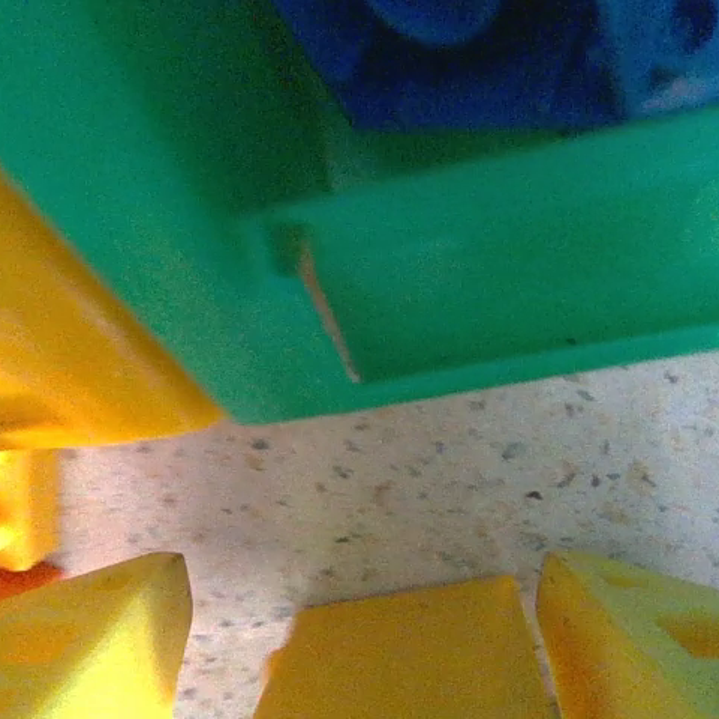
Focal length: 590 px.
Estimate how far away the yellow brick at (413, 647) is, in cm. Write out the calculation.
True size ≈ 3.9 cm
Edge pixels: (282, 647), (534, 647)
Size in the image = 534 - 282 = 252 px
Depth = focal length × true size / size in the image = 590 × 3.9 / 252 = 9.1 cm
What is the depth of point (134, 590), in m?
0.075
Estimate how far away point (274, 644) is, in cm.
10.8
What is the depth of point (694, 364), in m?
0.088
